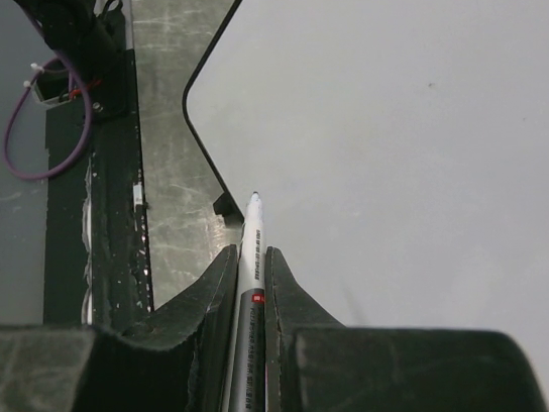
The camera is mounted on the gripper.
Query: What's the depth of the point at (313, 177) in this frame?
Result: 28 centimeters.
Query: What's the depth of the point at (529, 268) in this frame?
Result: 22 centimeters.
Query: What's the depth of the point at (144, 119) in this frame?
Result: 49 centimeters.
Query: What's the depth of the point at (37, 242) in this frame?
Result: 44 centimeters.
